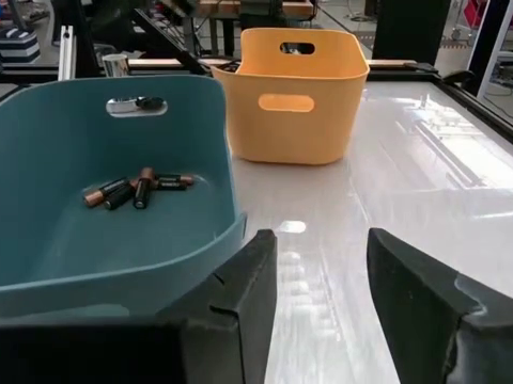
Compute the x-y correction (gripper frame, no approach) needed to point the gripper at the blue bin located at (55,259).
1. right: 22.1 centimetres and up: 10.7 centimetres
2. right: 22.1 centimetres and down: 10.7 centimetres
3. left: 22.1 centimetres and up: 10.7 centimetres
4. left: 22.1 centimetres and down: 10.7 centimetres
4
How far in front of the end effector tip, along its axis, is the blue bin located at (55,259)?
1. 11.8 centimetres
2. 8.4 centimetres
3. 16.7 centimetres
3
